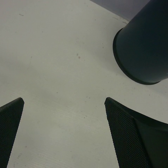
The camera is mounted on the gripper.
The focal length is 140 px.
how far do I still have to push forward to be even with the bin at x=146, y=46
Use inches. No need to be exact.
9 inches.

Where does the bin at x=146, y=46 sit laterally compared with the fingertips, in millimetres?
214 millimetres to the right.

